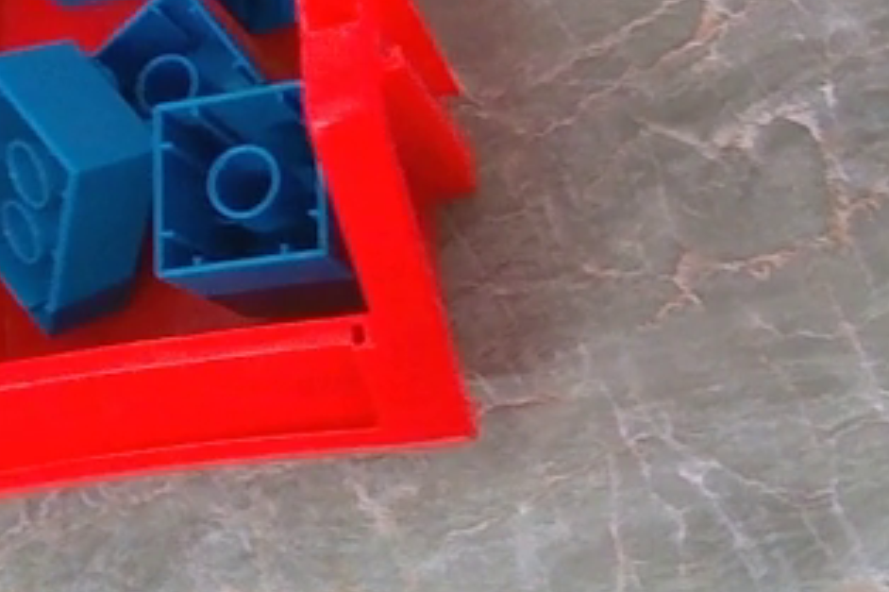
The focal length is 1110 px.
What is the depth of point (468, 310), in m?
0.223
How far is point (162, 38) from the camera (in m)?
0.226
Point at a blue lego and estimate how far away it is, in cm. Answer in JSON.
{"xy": [60, 202], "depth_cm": 21.1}
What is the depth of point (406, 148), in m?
0.183
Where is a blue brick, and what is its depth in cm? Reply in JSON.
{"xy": [247, 239], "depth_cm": 20.7}
